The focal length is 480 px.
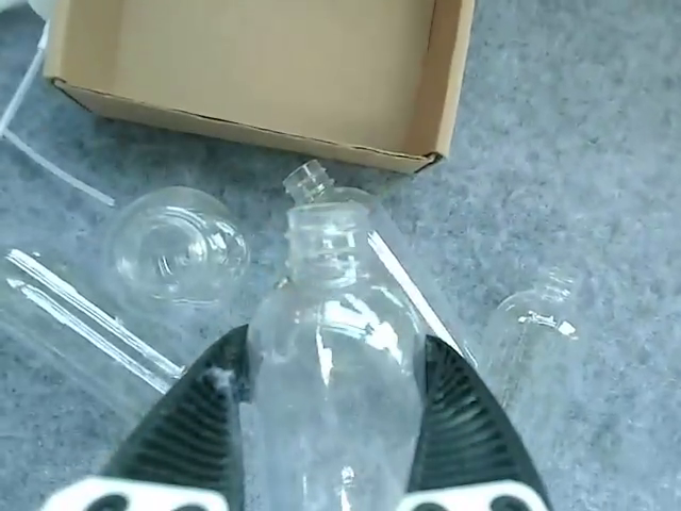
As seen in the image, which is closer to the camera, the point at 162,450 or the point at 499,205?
the point at 162,450

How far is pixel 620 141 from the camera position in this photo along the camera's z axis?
0.243 meters

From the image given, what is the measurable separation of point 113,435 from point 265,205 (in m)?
0.123

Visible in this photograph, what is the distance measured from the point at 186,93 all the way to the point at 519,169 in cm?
16.1

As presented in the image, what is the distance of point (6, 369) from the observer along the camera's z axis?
0.209m

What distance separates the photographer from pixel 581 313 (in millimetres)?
240

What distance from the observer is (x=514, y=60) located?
23.8cm

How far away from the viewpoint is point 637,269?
0.243 metres

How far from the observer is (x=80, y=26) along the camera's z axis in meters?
0.182

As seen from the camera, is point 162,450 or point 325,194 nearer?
point 162,450

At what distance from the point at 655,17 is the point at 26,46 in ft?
1.002

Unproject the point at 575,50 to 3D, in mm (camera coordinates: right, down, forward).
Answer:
(112, -103, 241)

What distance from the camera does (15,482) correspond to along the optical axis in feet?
0.684

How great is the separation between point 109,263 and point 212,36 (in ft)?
0.369

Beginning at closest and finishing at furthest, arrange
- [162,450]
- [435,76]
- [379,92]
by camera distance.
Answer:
1. [162,450]
2. [435,76]
3. [379,92]

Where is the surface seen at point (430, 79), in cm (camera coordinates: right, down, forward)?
(3.5, -7.9, 21.6)

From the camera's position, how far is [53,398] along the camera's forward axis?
21.1 centimetres

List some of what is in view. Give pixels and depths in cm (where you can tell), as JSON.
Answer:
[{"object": "upright clear bottle", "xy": [335, 351]}, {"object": "cardboard box", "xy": [447, 75], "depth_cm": 19.3}]
